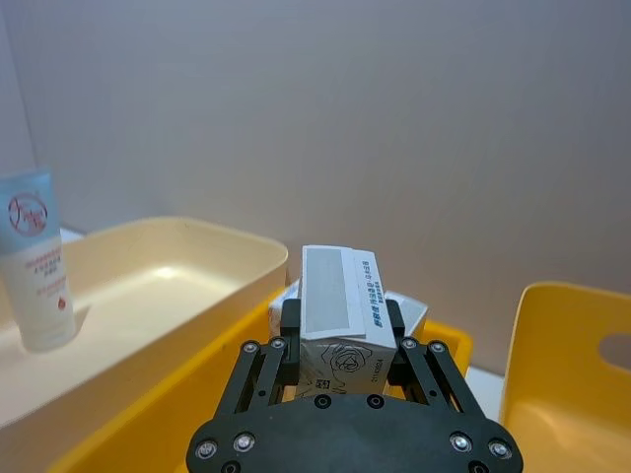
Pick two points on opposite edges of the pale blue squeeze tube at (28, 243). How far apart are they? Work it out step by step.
Real size ≈ 17.4 cm
Endpoints: (18, 176), (46, 350)
Apparent size = sqrt((46 - 18)^2 + (350 - 176)^2) = 176 px
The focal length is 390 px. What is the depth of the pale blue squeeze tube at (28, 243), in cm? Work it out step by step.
Distance = focal length * real size / apparent size = 390 * 17.4 / 176 = 38.6 cm
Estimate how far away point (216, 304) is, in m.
0.334
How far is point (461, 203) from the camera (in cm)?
34.7
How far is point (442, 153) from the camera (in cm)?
34.3
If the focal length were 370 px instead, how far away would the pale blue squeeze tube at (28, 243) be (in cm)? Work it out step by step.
Distance = focal length * real size / apparent size = 370 * 17.4 / 176 = 36.6 cm
